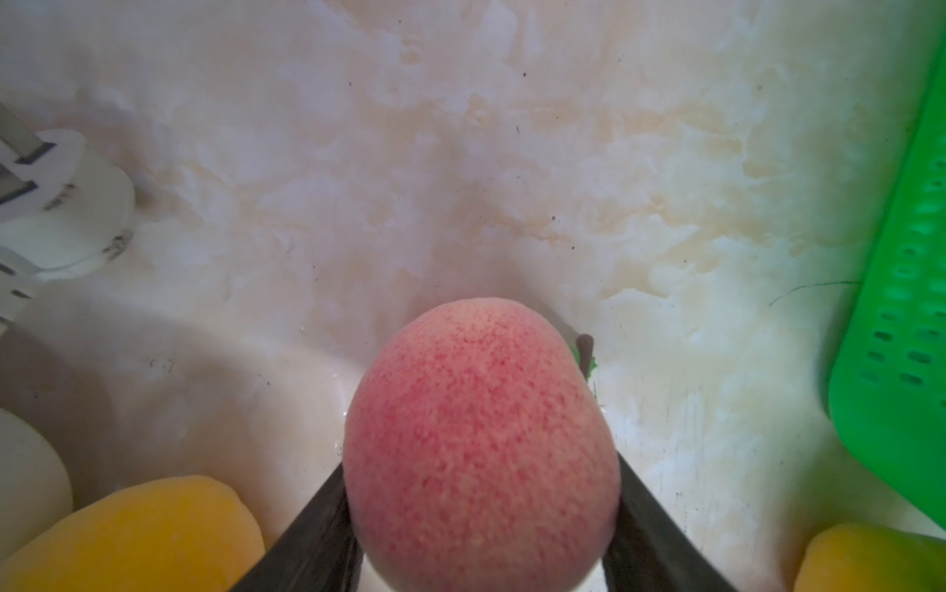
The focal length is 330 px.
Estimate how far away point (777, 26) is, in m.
0.119
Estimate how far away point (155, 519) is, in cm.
9.3
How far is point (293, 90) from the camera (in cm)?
10.9
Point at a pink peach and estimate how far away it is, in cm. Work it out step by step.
Pixel: (476, 410)
Edges: (344, 444), (613, 444)
Apparent size = 613 - 344 = 269 px
Actual size ~ 5.6 cm
Depth = focal length * actual size / apparent size = 330 * 5.6 / 269 = 6.9 cm
